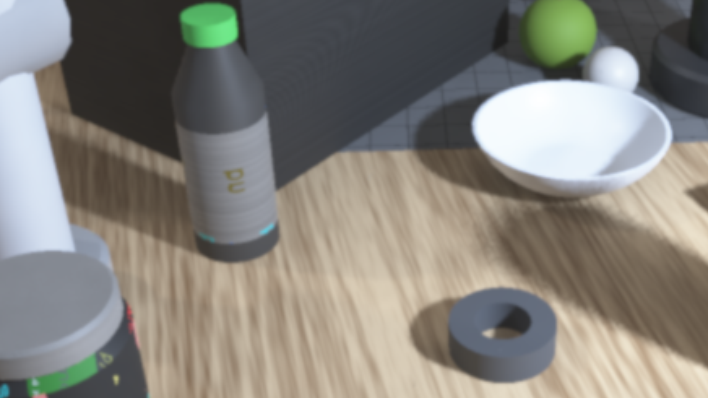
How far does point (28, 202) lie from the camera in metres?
0.606

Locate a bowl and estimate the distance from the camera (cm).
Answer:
(572,137), 79.5 cm

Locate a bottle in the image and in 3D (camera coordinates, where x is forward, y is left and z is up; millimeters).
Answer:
(224,140), at (650, 74, 34)

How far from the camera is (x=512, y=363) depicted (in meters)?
0.585

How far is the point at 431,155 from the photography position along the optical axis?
795 mm

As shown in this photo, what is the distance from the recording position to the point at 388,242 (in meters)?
0.708

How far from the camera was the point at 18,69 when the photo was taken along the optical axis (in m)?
0.569

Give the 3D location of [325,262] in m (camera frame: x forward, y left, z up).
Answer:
(0.694, 0.017, -0.039)

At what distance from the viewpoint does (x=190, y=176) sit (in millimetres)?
674

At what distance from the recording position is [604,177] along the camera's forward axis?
0.692 metres

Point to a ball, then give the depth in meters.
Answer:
(611, 69), 0.819 meters

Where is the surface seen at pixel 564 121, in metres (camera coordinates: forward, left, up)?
(0.801, -0.154, 0.057)

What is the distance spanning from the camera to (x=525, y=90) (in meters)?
0.799
